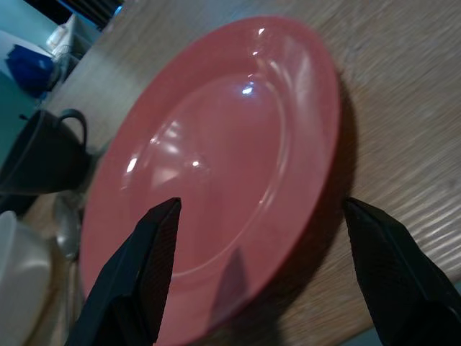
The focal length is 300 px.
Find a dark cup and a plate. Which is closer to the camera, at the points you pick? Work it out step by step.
Dark cup: at (47, 161), depth ≈ 28.6 cm
Plate: at (231, 132), depth ≈ 17.3 cm
Depths: 17.3 < 28.6
Closer to the camera: plate
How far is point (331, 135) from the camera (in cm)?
11.5
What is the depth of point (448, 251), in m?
0.086
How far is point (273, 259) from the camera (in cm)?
10.7
